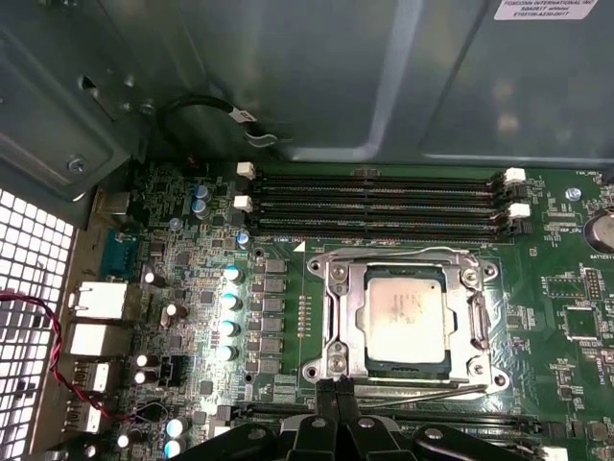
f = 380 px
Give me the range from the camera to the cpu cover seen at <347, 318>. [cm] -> Maybe 19.5 centimeters.
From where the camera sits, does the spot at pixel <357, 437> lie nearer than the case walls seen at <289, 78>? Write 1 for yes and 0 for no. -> 1
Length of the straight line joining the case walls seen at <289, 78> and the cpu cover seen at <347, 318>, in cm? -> Roughly 11.8 centimeters.
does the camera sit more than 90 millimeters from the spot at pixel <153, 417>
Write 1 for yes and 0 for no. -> 1
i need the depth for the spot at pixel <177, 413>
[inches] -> That's 7.5 inches.
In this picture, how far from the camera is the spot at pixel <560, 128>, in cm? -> It's 18.7 centimeters away.
